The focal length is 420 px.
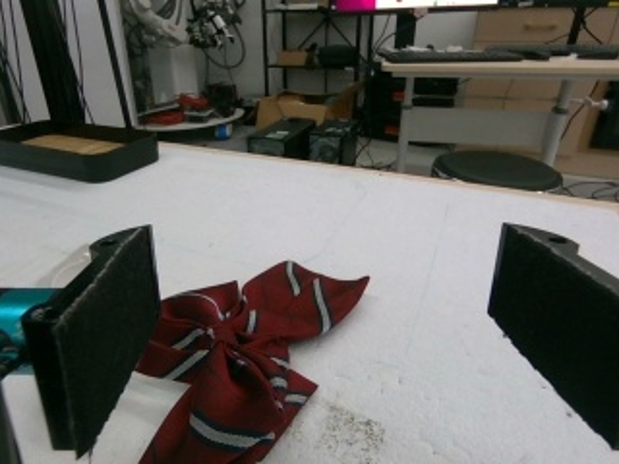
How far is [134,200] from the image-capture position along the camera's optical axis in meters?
0.369

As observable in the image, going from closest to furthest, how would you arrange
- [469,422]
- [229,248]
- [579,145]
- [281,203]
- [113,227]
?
[469,422], [229,248], [113,227], [281,203], [579,145]

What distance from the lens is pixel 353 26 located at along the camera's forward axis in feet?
10.124

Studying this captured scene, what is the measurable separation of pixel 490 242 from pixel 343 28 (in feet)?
10.458

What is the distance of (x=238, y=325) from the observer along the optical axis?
200mm

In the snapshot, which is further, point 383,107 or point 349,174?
point 383,107

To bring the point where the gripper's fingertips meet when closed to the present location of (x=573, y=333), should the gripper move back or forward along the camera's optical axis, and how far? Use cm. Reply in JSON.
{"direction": "back", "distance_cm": 3.3}

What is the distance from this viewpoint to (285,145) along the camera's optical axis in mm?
1656

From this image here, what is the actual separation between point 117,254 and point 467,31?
2.985 m

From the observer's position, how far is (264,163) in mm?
465

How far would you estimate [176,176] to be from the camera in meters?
0.425

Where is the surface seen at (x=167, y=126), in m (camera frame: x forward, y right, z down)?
(2.816, -0.976, -0.723)

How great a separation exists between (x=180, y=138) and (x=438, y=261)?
2938 millimetres

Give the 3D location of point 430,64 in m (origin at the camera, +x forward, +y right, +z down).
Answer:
(1.347, 0.377, -0.527)

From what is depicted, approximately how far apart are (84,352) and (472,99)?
2.446 m

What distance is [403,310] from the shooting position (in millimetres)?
238

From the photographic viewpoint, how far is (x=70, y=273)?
9.58 inches

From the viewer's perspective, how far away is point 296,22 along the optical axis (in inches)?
126.30

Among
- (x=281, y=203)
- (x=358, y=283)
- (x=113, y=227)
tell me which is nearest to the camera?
(x=358, y=283)

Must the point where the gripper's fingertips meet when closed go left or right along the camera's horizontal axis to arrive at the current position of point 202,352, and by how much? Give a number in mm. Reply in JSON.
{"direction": "left", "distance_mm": 46}

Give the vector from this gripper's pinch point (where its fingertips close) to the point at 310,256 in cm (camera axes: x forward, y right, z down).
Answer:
(17.4, -0.1, 1.0)

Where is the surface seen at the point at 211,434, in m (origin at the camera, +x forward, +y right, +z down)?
(0.132, -0.031, 0.065)

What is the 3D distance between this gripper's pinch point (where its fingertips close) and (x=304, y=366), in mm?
103

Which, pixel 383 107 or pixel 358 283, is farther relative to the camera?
pixel 383 107

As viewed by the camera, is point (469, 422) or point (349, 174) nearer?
point (469, 422)

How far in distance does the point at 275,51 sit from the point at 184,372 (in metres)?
3.494

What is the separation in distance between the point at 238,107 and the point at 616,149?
8.053 ft
